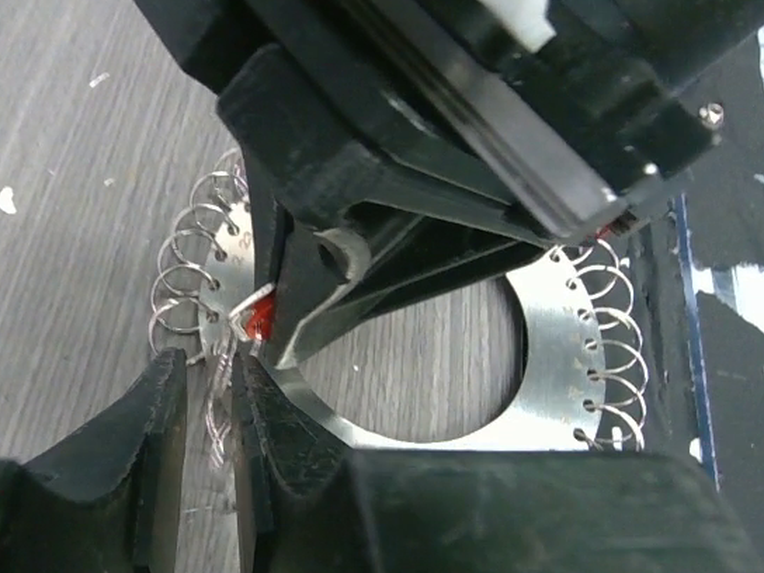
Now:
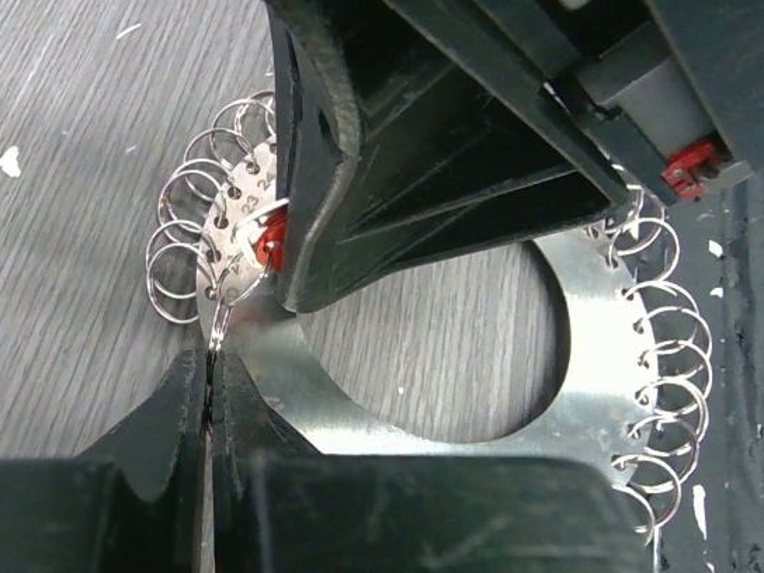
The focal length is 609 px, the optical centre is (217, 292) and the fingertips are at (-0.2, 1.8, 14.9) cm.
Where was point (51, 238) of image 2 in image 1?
[45, 263]
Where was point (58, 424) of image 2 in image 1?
[64, 419]
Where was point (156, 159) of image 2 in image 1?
[131, 188]
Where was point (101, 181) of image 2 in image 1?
[86, 211]
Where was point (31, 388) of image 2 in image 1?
[39, 391]
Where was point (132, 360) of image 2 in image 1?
[123, 362]
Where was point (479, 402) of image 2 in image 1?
[455, 406]
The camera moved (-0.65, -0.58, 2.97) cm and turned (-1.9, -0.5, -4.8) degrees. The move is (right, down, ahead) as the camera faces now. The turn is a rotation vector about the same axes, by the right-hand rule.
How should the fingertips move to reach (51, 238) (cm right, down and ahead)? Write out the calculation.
In image 1: (45, 263)
Lens distortion: small
With the camera's turn undone = (45, 263) rotated by (1.9, 0.5, 4.8) degrees = (54, 229)
Parallax in y = 229 − 238 = -9 px, too small to triangulate
Depth by eye ≈ 18.0 cm
Right of the camera = (x − centre x) × depth ÷ focal length = (51 − 217) × 18.0 ÷ 609 = -4.9 cm
Down from the camera = (y − centre y) × depth ÷ focal length = (238 − 292) × 18.0 ÷ 609 = -1.6 cm
Offset = (right, down, depth) − fingertips = (-4.9, -1.6, 18.0) − (-0.2, 1.8, 14.9) = (-4.7, -3.4, 3.1) cm
Between the fingers? no
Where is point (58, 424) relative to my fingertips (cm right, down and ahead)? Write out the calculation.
In image 1: (64, 419)
Lens distortion: small
With the camera's turn undone = (64, 419) rotated by (1.9, 0.5, 4.8) degrees = (61, 385)
Parallax in y = 385 − 424 = -39 px
Pixels from centre = 385 − 292 = 93 px
Depth = (focal length × move down − pixels from centre × move ahead) ÷ parallax = (609 × (-0.58) − 93 × 2.97) ÷ (-39) = (-353.22 − 276.21) ÷ (-39) = -629.43 ÷ (-39) = 16.1 cm
Right of the camera = (x − centre x) × depth ÷ focal length = (58 − 217) × 16.1 ÷ 609 = -4.2 cm
Down from the camera = (y − centre y) × depth ÷ focal length = (424 − 292) × 16.1 ÷ 609 = 3.5 cm
Offset = (right, down, depth) − fingertips = (-4.2, 3.5, 16.1) − (-0.2, 1.8, 14.9) = (-4.0, 1.7, 1.2) cm
Between the fingers? no
